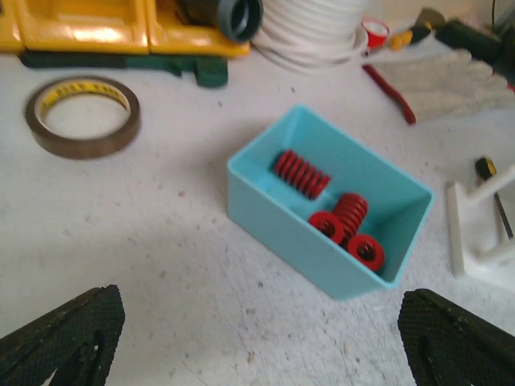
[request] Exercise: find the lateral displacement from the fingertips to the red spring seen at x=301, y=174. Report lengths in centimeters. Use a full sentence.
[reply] Taken left-right from the claw, the red spring seen at x=301, y=174 is located 3.4 centimeters right.
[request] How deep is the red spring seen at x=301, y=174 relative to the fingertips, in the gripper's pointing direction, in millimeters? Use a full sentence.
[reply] The approach-axis offset between the TCP and the red spring seen at x=301, y=174 is 206 millimeters.
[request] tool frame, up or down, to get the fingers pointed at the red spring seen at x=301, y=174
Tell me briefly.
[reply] Move the gripper down.
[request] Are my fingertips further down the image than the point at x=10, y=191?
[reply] Yes.
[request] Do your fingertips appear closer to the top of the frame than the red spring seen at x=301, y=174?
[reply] No.
